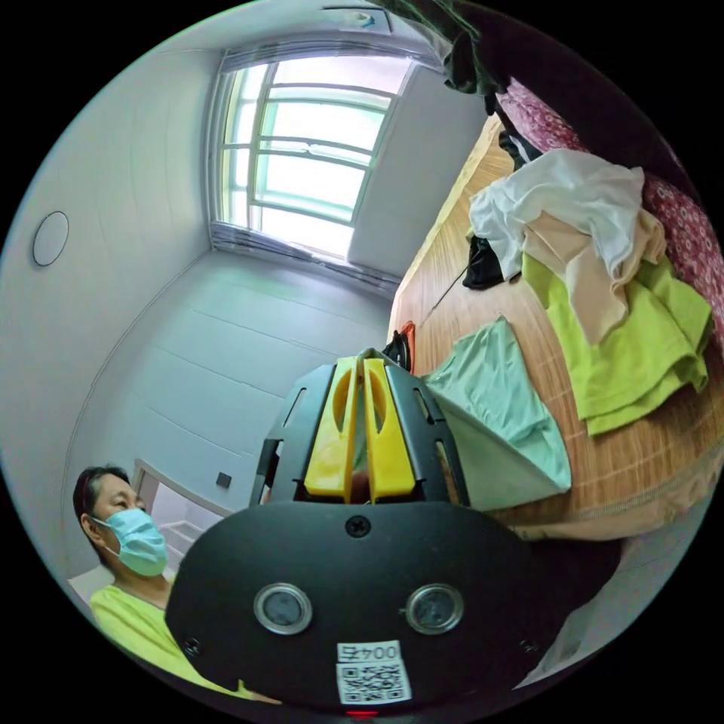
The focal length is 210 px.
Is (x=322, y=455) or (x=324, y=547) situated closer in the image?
(x=324, y=547)

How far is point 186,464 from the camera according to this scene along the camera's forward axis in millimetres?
1267

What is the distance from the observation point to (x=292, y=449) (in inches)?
2.75

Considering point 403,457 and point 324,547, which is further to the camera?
point 403,457

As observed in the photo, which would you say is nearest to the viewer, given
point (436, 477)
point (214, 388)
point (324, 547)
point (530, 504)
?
point (324, 547)

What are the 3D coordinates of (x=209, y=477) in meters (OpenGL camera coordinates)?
(-1.239, -0.849, -1.292)

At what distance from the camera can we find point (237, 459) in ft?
4.694

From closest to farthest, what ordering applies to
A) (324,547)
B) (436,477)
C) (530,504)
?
(324,547)
(436,477)
(530,504)

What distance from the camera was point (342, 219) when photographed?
2.015 meters

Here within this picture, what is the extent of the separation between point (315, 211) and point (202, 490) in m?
2.953

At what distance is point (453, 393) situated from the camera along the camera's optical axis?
0.534 metres

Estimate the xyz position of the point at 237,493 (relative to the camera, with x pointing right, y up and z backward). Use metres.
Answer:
(-0.990, -0.955, -1.304)

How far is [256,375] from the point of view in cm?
180.2

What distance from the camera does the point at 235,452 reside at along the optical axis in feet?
4.761

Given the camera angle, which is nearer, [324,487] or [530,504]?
[324,487]

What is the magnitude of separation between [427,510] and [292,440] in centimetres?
5.1

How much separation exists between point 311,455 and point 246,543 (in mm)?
36

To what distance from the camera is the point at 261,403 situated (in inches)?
66.98

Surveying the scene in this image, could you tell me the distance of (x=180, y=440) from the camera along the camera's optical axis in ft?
4.378

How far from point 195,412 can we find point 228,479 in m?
0.656

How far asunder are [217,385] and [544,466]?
2.148 m

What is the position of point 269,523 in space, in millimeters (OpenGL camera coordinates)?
(-25, -41, -45)

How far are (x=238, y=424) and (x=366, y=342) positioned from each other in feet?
4.944
